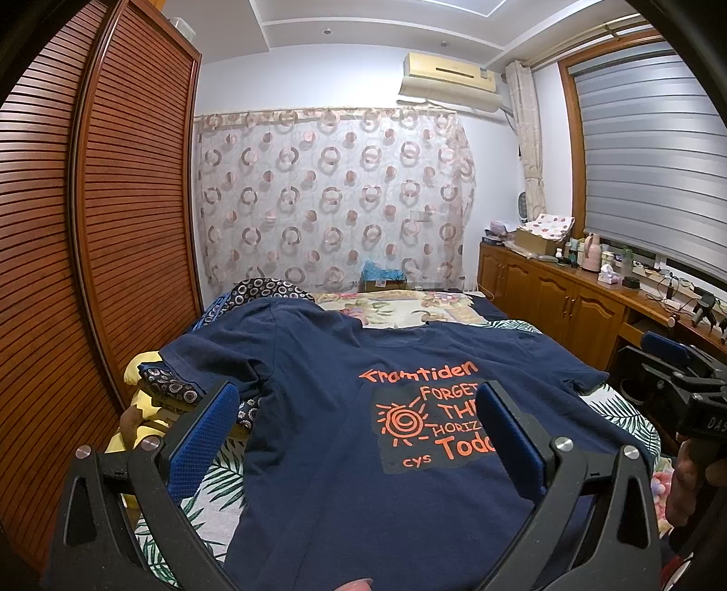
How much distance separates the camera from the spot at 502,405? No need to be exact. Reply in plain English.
The depth is 85 millimeters.
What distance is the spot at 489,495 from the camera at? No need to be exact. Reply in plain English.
It's roughly 187 millimeters from the lens.
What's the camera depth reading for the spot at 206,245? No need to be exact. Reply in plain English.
Its depth is about 1959 millimeters.
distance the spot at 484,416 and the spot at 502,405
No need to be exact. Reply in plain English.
14 millimeters or so.
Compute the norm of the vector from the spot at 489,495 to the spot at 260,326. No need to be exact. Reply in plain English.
I get 331 millimeters.
